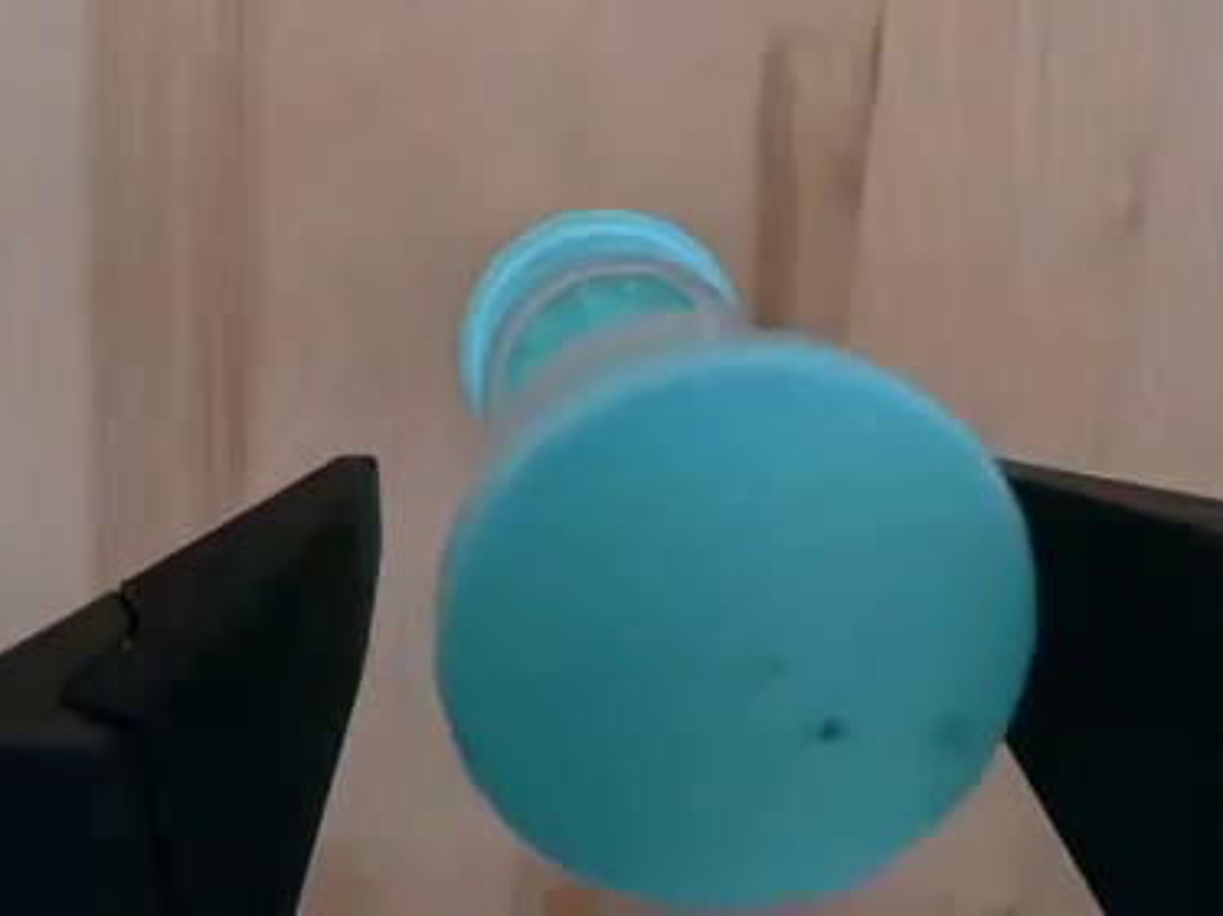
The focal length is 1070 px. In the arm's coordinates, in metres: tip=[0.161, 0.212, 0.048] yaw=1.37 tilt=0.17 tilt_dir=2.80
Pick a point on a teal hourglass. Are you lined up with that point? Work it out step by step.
Teal hourglass: pixel (727, 603)
Where the gripper would land: (660, 507)
Error right in the picture ≈ -0.001 m
Error up in the picture ≈ 0.008 m (measured parallel to the ground, though from here the point appears below the landing spot)
Picture right, in the arm's axes = (cos(yaw), sin(yaw)) = (cos(1.37), sin(1.37)) = (0.199, 0.980)
Picture up, in the arm's axes = (-sin(yaw), cos(yaw)) = (-0.980, 0.199)
Move = error right · picture right + error up · picture up = -0.001 · (0.199, 0.980) + 0.008 · (-0.980, 0.199) = (-0.008, 0.001) m
Goal = tip + move = (0.161, 0.212) + (-0.008, 0.001) = (0.153, 0.213) m
Distance to move = √((-0.008)² + 0.001²) = 0.008 m
Lined up (within 0.02 m)? 0.008 < 0.02, so yes
